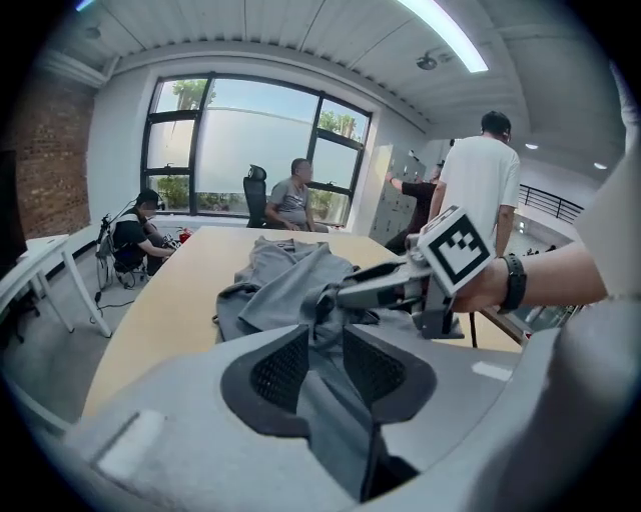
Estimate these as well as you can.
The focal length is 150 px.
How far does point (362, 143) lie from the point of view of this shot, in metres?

~2.208 m

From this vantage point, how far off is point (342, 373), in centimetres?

~18.2 cm

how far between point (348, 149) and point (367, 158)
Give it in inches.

~13.9 in

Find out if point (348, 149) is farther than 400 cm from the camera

no

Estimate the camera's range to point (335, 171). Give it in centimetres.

~233.0 cm

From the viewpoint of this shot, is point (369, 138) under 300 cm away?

yes

